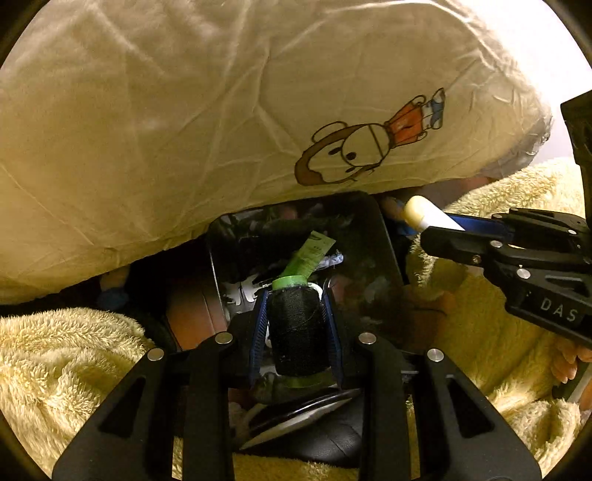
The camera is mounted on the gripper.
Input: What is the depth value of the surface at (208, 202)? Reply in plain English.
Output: The camera sees the surface at (208, 202) at a depth of 0.146 m.
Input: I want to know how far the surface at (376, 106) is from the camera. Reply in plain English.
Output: Seen from the camera, the surface at (376, 106) lies at a depth of 0.110 m.
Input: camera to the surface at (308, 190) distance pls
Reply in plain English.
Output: From where the picture was taken, the surface at (308, 190) is about 0.193 m away.
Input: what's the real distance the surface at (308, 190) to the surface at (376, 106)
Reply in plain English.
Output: distance from the surface at (308, 190) to the surface at (376, 106) is roughly 0.097 m
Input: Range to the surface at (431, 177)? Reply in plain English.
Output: The z-distance from the camera to the surface at (431, 177) is 0.258 m.
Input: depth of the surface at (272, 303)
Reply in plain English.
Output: The z-distance from the camera to the surface at (272, 303) is 0.104 m.
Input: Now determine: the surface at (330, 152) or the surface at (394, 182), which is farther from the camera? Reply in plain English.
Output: Of the surface at (330, 152) and the surface at (394, 182), the one with the larger depth is the surface at (394, 182).
